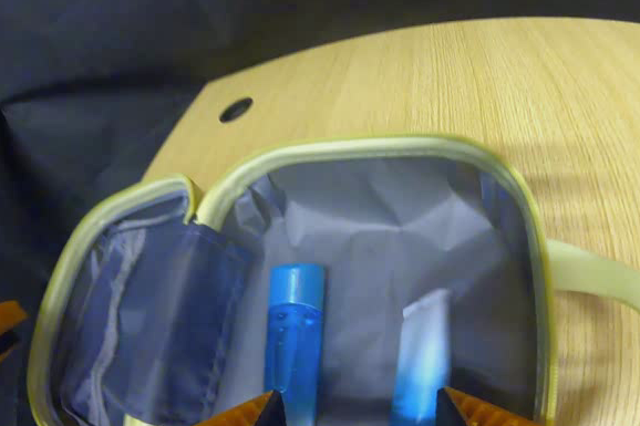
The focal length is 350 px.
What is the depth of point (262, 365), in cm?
23.5
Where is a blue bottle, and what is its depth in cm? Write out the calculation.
Position in the image: (295, 351)
Opposite edges: (264, 359), (320, 361)
Apparent size = sqrt((320 - 264)**2 + (361 - 359)**2) = 56 px
Real size ~ 3.6 cm
Depth = focal length * real size / apparent size = 350 * 3.6 / 56 = 22.5 cm
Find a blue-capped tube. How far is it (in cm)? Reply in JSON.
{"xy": [416, 401], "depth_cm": 15.9}
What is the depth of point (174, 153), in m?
0.438
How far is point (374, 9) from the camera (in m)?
0.341
